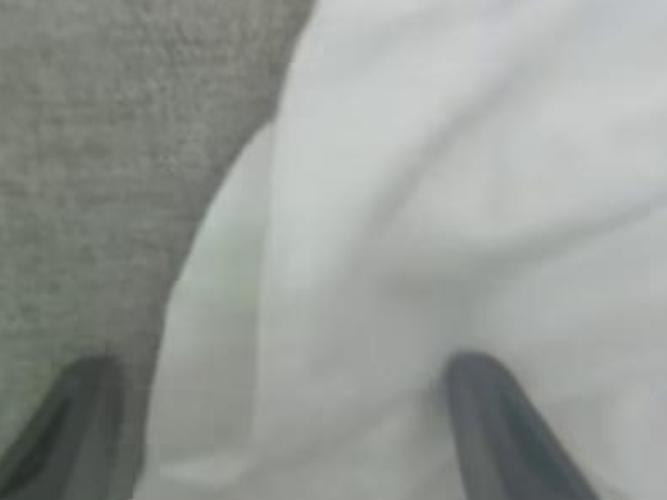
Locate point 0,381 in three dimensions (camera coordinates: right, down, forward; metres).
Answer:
(-0.040, 0.016, 0.096)

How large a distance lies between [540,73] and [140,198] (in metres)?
0.052

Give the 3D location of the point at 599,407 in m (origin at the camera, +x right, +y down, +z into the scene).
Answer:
(0.036, 0.021, 0.111)

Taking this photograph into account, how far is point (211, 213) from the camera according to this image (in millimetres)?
101

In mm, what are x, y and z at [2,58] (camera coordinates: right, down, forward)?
(-38, -22, 96)

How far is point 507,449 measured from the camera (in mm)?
85

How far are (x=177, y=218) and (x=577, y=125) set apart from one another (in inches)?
2.04

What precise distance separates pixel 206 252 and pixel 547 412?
1.95 inches

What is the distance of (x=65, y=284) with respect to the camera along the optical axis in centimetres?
9.8

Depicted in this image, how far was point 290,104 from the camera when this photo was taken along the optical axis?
101mm

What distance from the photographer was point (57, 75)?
9.8 cm

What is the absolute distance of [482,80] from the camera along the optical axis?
0.105 m

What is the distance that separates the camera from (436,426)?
0.346ft

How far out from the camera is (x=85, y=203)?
0.323ft

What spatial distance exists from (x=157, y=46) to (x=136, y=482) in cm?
5.3

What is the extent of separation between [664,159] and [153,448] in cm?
7.4

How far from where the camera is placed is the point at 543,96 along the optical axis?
0.108 meters

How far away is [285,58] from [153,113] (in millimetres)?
17
